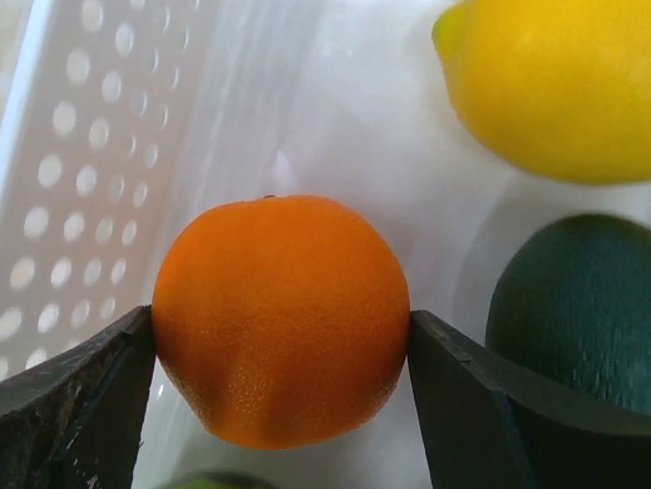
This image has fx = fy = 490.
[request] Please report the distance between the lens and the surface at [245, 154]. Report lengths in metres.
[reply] Looks like 0.195m.
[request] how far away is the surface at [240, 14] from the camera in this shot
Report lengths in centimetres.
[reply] Depth: 19.4cm.
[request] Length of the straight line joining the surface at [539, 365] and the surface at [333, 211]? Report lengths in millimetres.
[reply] It comes to 69mm.
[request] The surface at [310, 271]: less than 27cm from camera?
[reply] yes
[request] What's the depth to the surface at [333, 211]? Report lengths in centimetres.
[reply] 13.7cm or so.
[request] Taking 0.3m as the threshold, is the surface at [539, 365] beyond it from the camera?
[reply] no
